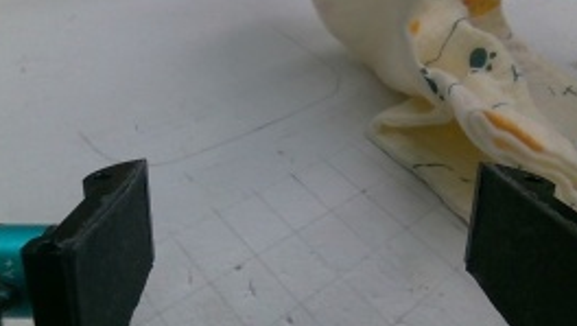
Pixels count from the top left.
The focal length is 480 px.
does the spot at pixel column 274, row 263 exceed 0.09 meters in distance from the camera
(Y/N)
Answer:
Y
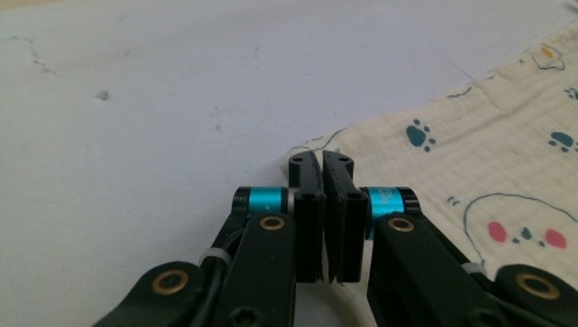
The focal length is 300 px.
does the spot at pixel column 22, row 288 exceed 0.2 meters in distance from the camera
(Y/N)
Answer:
N
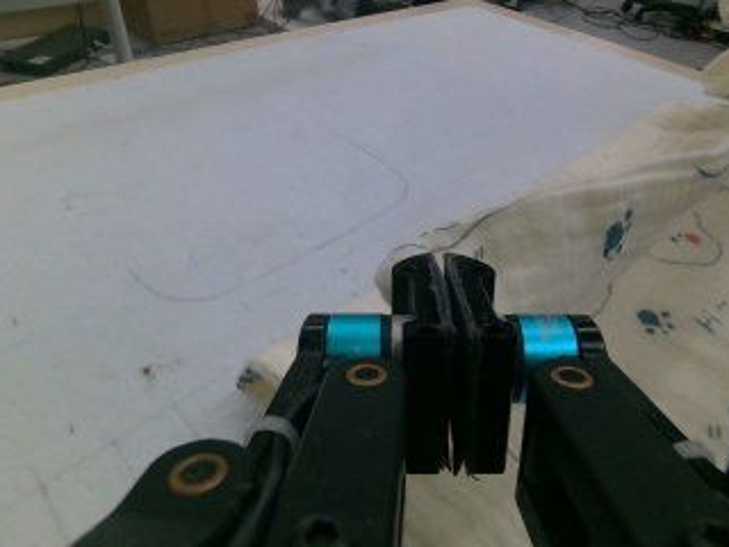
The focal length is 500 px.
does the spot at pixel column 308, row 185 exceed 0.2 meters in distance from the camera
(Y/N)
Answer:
Y
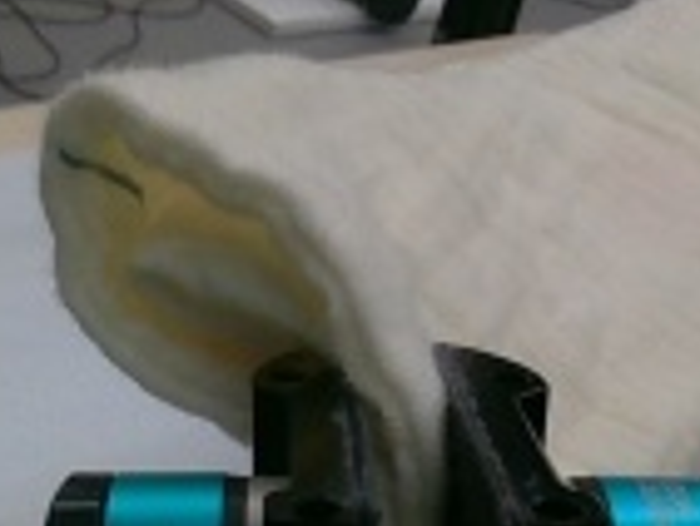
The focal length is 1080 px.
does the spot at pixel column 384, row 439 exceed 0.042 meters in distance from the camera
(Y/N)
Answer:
Y
